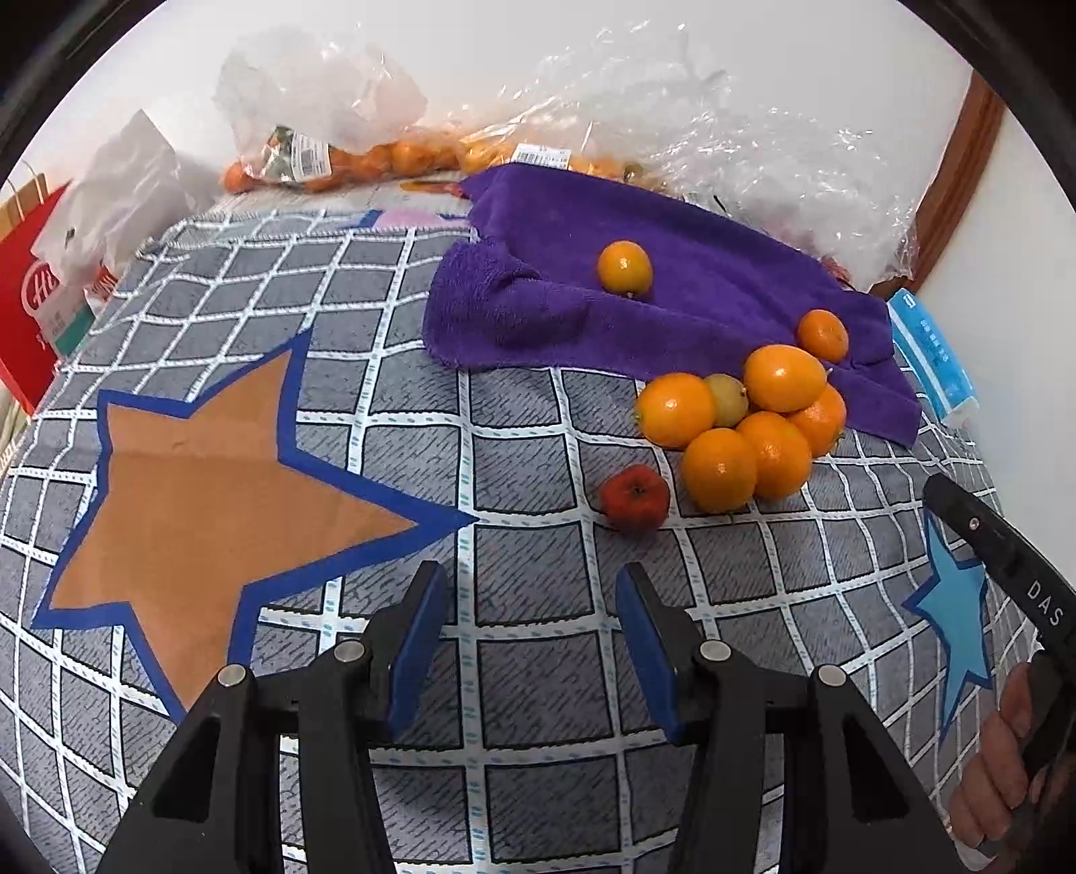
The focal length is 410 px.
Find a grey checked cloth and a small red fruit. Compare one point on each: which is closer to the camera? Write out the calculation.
Grey checked cloth: pixel (532, 760), depth ~ 9.3 cm
Small red fruit: pixel (633, 496), depth ~ 13.5 cm
Comparison: 9.3 < 13.5
Closer: grey checked cloth
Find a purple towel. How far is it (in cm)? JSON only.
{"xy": [517, 298], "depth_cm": 15.5}
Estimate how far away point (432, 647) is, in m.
0.092
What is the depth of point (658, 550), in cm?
14.2
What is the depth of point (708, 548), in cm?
14.6
